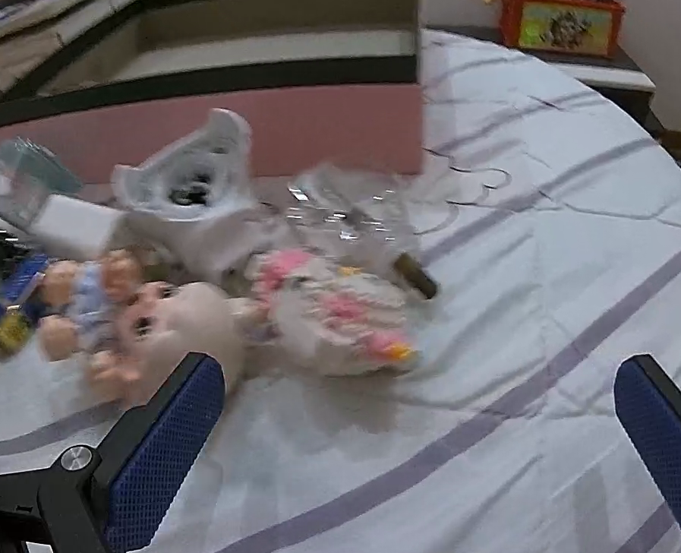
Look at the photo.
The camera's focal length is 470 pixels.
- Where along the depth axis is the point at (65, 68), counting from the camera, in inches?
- 11.3 in.
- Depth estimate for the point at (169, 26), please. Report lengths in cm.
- 37.5 cm.
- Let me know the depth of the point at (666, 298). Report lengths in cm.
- 13.8 cm.
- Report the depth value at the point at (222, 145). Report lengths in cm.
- 17.1 cm.
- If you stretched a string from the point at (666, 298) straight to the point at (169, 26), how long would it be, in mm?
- 439 mm.
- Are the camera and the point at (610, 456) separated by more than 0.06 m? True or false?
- True.
